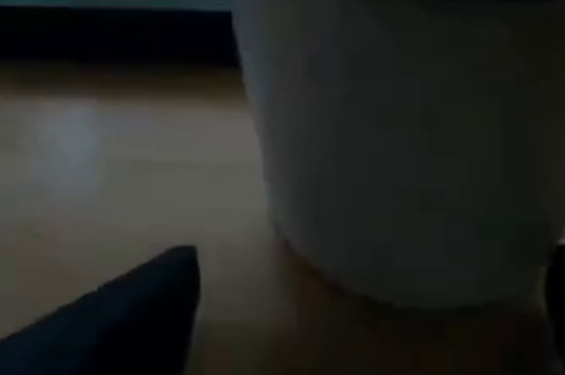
fingertip-to-white pot at column 463, row 99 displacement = 1 centimetre to the right; 4 centimetres up; 3 centimetres back
